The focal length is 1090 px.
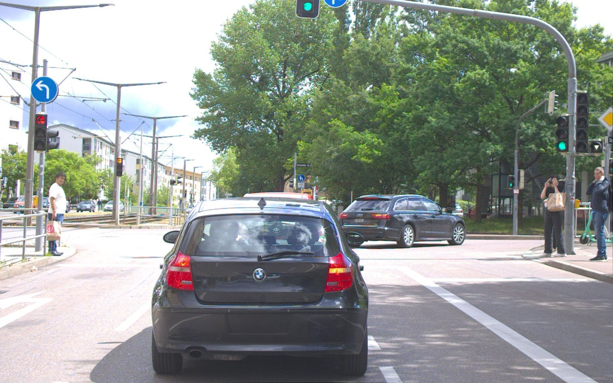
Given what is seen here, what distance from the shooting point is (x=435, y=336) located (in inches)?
449

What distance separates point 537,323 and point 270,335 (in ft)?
18.4

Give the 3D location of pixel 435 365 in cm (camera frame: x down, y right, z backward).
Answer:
(154, 114, -954)

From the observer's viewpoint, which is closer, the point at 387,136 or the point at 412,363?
the point at 412,363

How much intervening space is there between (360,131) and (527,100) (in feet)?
32.0

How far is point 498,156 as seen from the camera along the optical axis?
1955 inches

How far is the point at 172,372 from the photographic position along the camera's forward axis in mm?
8306

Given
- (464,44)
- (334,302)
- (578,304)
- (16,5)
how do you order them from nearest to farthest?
1. (334,302)
2. (578,304)
3. (16,5)
4. (464,44)

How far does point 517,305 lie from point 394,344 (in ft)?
13.8

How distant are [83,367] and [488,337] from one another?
4.41 metres

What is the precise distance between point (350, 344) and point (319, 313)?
32 centimetres

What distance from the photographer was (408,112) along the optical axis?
60.5 m

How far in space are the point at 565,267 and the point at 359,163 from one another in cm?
4232

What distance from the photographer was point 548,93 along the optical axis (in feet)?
165

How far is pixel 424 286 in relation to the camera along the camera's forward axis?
56.8 ft

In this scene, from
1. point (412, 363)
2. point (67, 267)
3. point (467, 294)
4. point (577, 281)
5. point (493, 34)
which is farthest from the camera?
point (493, 34)

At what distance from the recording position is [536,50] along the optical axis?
5212cm

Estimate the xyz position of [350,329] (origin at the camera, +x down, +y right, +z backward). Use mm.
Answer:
(1019, 332, -7921)

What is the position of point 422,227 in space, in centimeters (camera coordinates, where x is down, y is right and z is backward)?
(106, 317, -2944)

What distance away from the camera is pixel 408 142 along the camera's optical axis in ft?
193

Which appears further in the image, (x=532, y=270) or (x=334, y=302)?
(x=532, y=270)

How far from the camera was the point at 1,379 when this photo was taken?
8621 mm

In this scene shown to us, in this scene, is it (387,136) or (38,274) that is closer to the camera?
(38,274)
